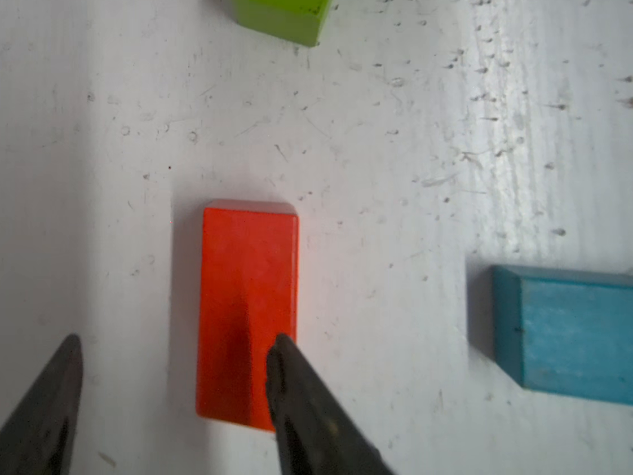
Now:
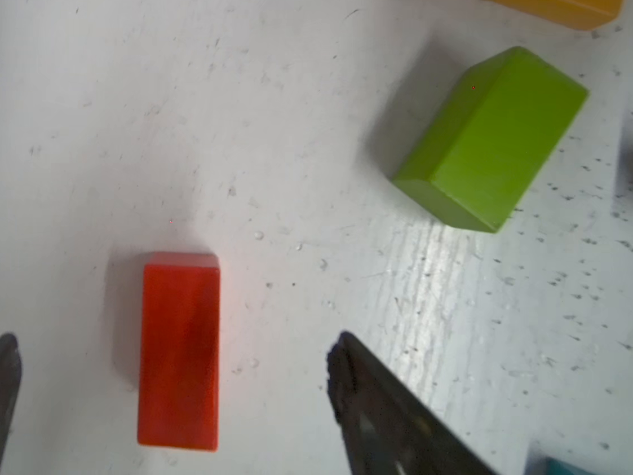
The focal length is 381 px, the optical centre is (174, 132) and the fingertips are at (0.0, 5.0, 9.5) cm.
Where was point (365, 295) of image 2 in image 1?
[243, 153]
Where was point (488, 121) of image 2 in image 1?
out of view
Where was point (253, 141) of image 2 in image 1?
[100, 39]
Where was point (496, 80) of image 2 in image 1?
out of view
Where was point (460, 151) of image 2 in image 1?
out of view
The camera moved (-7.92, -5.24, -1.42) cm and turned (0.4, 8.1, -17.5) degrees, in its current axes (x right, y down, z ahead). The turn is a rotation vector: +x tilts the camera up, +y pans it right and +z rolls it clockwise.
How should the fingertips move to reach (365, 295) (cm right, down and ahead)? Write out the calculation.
Same point in image 1: (243, 153)
Lens distortion: small
With the camera's turn undone = (243, 153) rotated by (-0.4, -8.1, 17.5) degrees = (180, 167)
Shift in x = 180 - 365 = -185 px
Pixels from centre = 180 - 174 = 6 px
Depth = (focal length * move right - pixels from centre * move ahead) / shift = (381 * (-7.92) - 6 * (-1.42)) / (-185) = (-3017.52 - (-8.52)) / (-185) = -3009 / (-185) = 16.3 cm
Right of the camera ≈ 8.2 cm
Down from the camera ≈ 6.5 cm
Offset = (right, down, depth) - fingertips = (8.2, 6.5, 16.3) - (0.0, 5.0, 9.5) = (8.2, 1.5, 6.8) cm
Would the fingertips close on that exact spot? no
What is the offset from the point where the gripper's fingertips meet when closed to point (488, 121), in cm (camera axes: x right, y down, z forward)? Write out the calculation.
Same point in image 1: out of view, so can't triangulate
Depth ≈ 14.1 cm
Right of the camera = (x - centre x) * depth / focal length = (488 - 174) * 14.1 / 381 = 11.6 cm
Down from the camera = (y - centre y) * depth / focal length = (121 - 132) * 14.1 / 381 = -0.4 cm
Offset = (right, down, depth) - fingertips = (11.6, -0.4, 14.1) - (0.0, 5.0, 9.5) = (11.6, -5.4, 4.6) cm
Would the fingertips close on that exact spot? no
